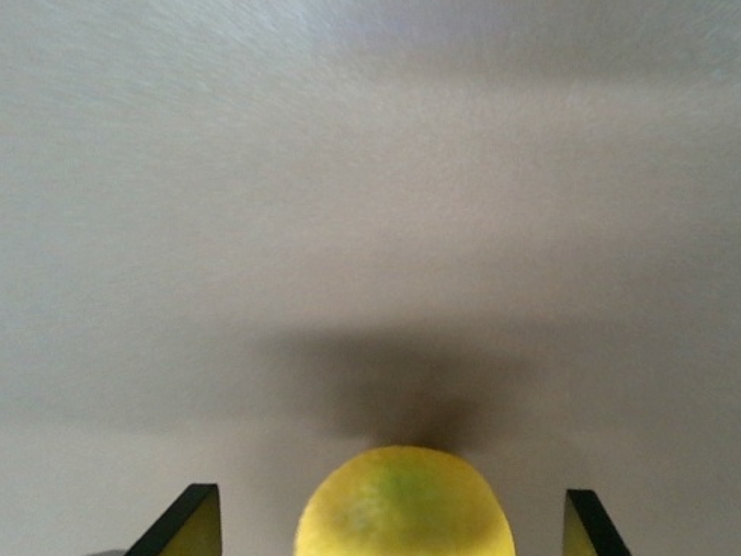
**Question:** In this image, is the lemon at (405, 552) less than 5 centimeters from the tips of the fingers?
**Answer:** yes

